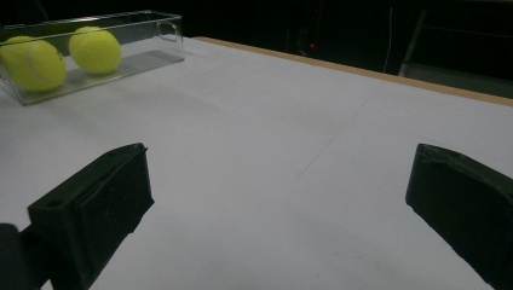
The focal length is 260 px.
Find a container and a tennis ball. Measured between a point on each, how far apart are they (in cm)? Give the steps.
Container: pixel (70, 57), depth ≈ 32.7 cm
Tennis ball: pixel (94, 48), depth ≈ 34.4 cm
Gap across the image ≈ 2.6 cm
Depth gap = 34.4 - 32.7 = 1.7 cm
Total distance = √(gap across the image² + depth gap²) = √(2.6² + 1.7²) = 3.1 cm
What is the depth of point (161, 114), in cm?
30.2
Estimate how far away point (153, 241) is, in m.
0.163
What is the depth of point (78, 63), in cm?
33.6
